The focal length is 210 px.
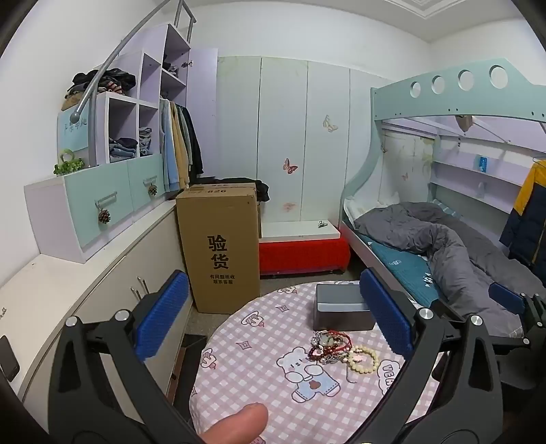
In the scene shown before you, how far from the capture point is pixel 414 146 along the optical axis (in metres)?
1.75

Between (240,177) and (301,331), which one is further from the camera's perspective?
(240,177)

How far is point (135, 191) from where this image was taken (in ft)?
2.66

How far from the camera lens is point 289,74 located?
149.3cm

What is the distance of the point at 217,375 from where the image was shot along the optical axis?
0.949 feet

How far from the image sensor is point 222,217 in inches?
42.52

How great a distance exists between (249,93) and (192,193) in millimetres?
985

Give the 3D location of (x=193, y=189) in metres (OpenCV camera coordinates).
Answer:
(-0.491, -0.130, 1.206)

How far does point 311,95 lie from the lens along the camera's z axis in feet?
5.14

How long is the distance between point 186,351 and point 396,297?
1281 mm

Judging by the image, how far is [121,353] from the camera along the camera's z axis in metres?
0.04

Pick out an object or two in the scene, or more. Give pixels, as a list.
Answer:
- bracelet [363,359]
- box [341,307]

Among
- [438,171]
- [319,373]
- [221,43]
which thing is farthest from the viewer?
[438,171]

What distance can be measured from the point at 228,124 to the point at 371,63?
1.48 metres

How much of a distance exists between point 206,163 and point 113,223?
1024 mm

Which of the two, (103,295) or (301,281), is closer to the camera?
(103,295)

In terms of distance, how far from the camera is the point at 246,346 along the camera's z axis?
363mm

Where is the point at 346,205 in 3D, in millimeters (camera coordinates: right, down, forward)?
(639, -49, 1796)
